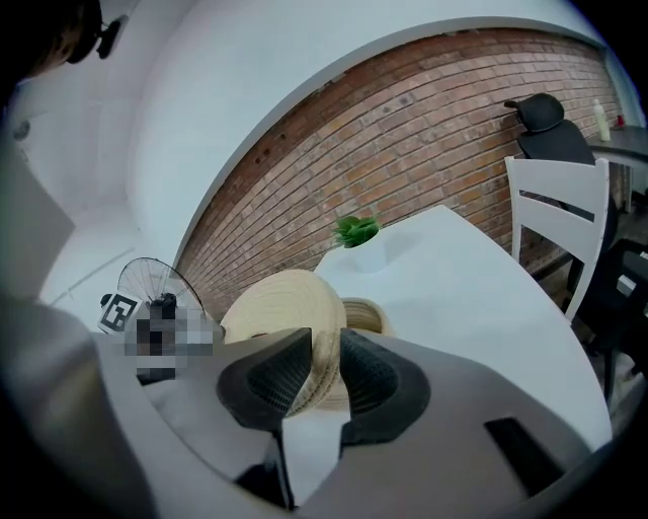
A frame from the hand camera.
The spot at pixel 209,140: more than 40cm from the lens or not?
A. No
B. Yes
B.

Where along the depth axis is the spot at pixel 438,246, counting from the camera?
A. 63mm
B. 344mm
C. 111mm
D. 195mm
B.

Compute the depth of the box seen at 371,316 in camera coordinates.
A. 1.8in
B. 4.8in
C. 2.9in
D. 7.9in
D.

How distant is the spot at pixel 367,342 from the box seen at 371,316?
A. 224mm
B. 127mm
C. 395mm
B.

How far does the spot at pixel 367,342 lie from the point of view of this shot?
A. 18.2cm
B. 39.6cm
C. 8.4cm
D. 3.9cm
C.

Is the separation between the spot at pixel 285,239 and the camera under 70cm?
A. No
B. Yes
A.

